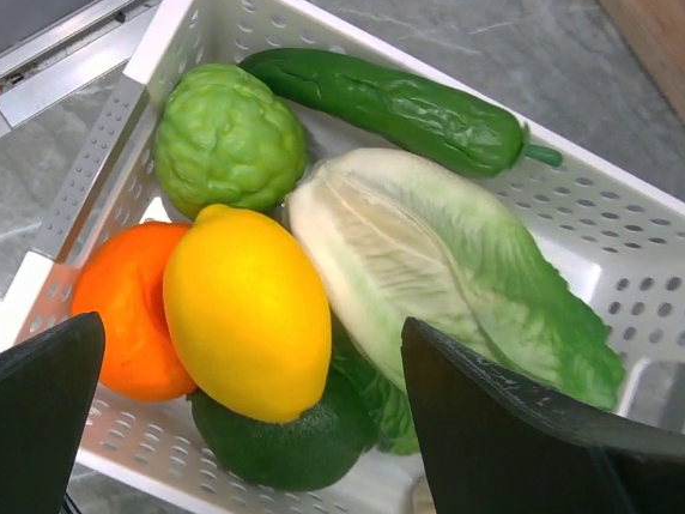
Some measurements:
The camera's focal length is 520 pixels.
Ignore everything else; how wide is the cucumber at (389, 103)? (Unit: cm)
3
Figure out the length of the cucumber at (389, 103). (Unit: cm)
12
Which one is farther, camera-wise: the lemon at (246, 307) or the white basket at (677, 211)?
white basket
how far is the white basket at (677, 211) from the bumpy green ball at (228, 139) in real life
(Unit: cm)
21
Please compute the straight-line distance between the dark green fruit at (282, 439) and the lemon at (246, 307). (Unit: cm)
7
